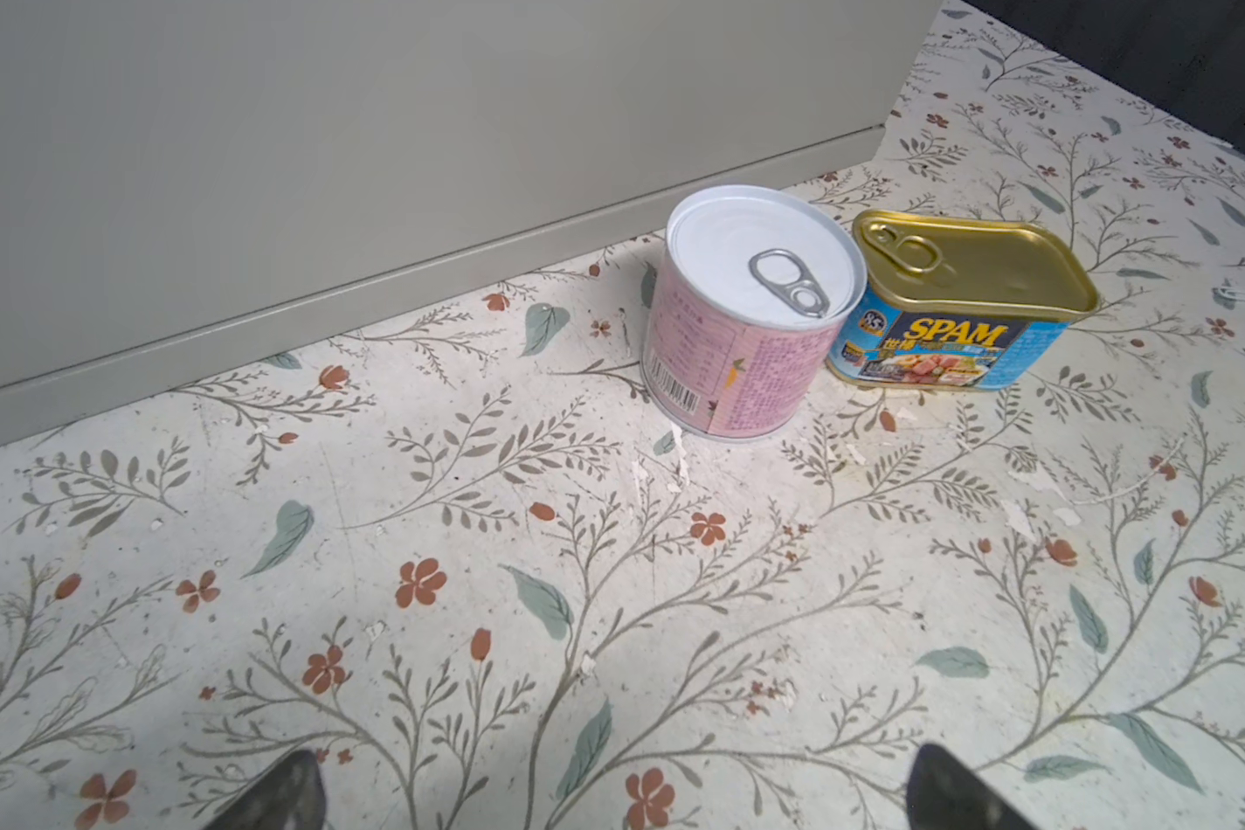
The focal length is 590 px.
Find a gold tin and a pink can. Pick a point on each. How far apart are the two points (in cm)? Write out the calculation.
Gold tin: pixel (971, 301), depth ≈ 23.5 cm
Pink can: pixel (753, 311), depth ≈ 20.0 cm
Difference across the image ≈ 9.6 cm
Depth difference = 23.5 - 20.0 = 3.5 cm
Straight-line distance = √(difference across the image² + depth difference²) = √(9.6² + 3.5²) = 10.2 cm
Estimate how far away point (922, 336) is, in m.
0.246
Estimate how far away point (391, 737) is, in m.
0.172
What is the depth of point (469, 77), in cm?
20.5
